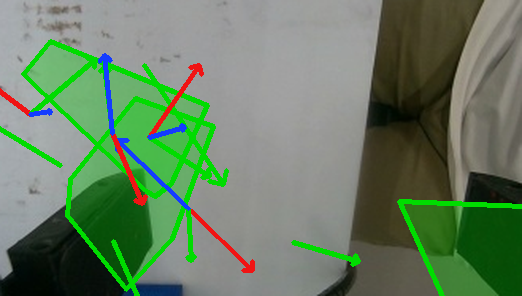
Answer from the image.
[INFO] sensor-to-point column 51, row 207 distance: 25.5 centimeters
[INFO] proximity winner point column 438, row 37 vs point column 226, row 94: point column 226, row 94
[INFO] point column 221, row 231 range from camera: 26.2 centimeters
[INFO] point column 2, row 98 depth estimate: 24.7 centimeters
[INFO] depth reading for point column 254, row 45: 24.7 centimeters
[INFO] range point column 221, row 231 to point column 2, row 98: 18.2 centimeters
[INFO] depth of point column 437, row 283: 93.9 centimeters
